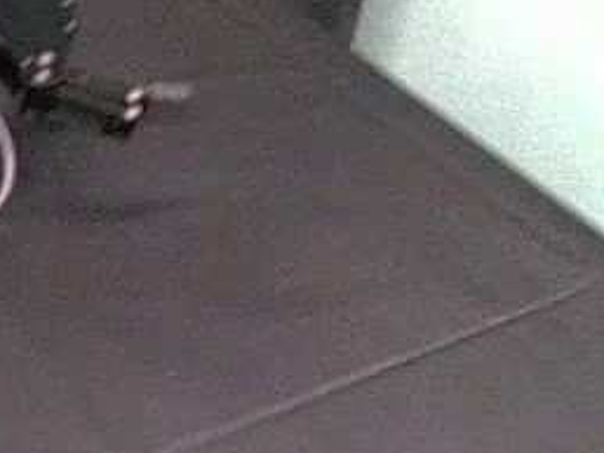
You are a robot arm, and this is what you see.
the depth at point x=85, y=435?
38.0 cm from the camera.
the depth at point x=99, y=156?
54.6 cm from the camera.
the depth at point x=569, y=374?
48.8 cm from the camera.
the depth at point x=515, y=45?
96.7 cm from the camera.
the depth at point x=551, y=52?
93.7 cm from the camera.
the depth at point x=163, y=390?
41.0 cm from the camera.
